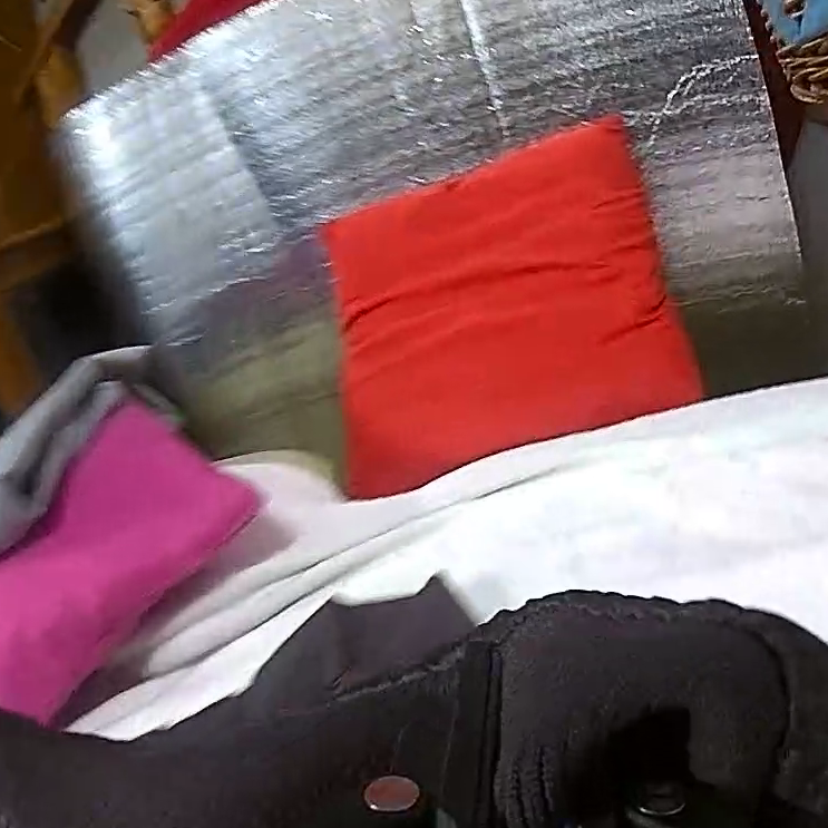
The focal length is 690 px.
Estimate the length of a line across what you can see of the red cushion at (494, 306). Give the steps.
True span ~ 37.2 cm
Opposite edges: (343, 353), (657, 257)
Span in the image = sqrt((657 - 343)**2 + (353 - 257)**2) = 328 px
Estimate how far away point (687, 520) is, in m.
0.428
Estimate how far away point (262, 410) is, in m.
1.020
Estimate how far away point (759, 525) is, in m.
0.399
